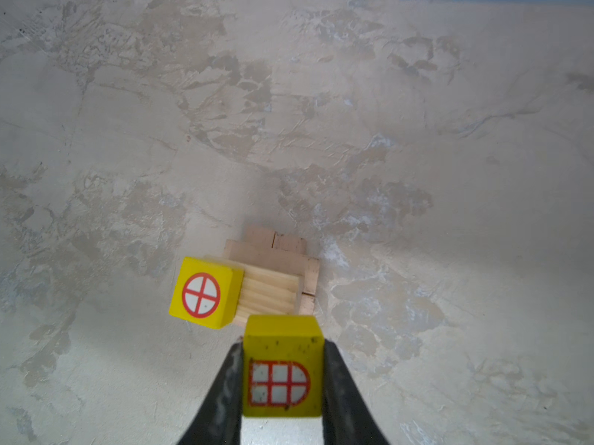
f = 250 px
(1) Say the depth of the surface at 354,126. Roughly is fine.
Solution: About 23 centimeters
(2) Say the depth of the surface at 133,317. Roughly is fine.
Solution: About 22 centimeters
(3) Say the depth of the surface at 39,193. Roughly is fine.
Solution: About 26 centimeters
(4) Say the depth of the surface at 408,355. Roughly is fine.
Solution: About 20 centimeters
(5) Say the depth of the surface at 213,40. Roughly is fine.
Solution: About 26 centimeters
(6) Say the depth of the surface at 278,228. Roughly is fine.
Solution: About 22 centimeters
